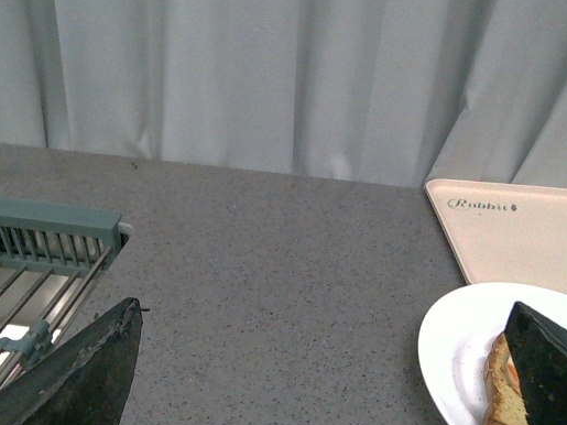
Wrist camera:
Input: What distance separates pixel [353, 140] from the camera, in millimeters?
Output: Maybe 648 mm.
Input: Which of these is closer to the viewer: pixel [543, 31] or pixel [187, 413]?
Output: It's pixel [187, 413].
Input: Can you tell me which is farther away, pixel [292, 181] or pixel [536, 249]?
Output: Pixel [292, 181] is more distant.
